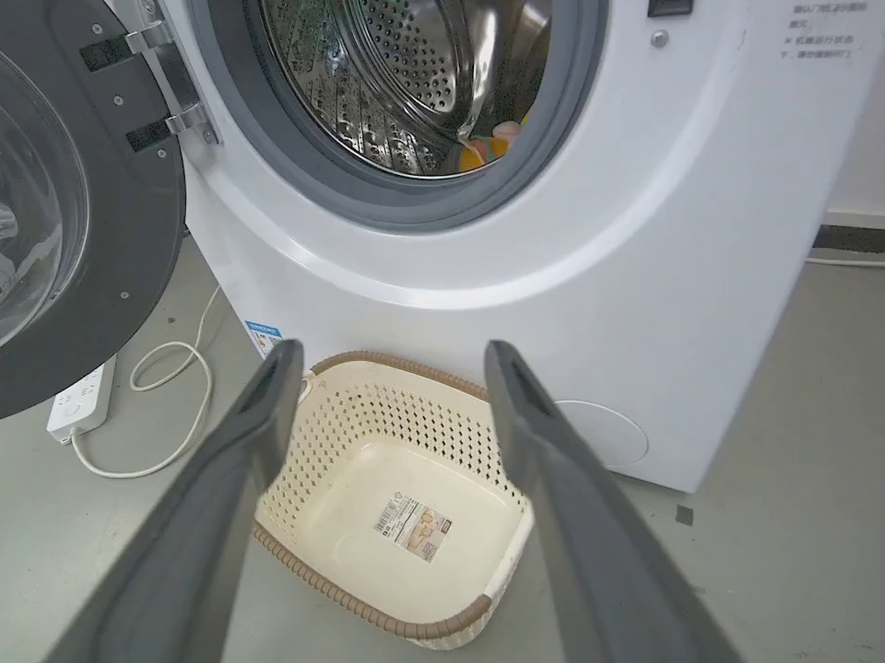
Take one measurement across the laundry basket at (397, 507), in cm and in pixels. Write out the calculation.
Physical span: about 25.2 cm
Edges: (356, 613), (449, 374)
Span in pixels = sqrt((449 - 356)^2 + (613 - 374)^2) = 256 px
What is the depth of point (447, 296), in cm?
45.6
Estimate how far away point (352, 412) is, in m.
0.605
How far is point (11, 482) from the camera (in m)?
0.746
